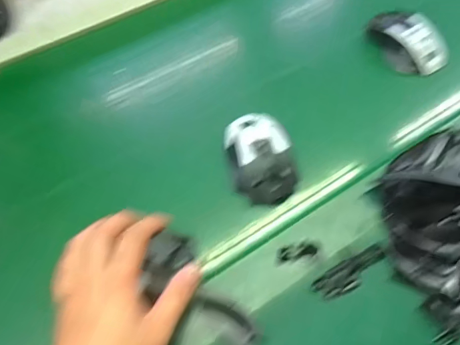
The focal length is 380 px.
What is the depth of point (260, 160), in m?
0.42
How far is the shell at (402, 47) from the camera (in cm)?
52.0
